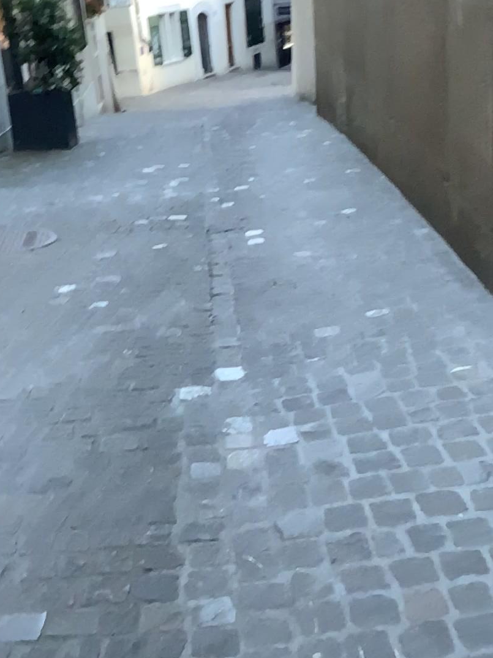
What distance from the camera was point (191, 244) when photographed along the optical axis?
4949mm

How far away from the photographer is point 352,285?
13.4 feet

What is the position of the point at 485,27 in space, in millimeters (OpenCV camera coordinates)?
(944, -1187, 3763)

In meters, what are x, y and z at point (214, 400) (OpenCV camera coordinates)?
(-0.10, 0.22, 3.11)

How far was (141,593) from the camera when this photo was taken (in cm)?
214

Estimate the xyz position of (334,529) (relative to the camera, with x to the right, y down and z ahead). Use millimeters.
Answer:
(208, 472, 2330)

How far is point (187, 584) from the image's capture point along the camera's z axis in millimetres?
2171

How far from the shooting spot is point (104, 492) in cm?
259

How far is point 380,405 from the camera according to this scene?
2941 mm

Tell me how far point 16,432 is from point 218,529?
863 mm

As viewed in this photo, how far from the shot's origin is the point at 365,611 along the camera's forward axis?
6.59 feet

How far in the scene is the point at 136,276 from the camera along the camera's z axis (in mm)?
4512

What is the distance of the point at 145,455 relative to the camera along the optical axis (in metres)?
2.78
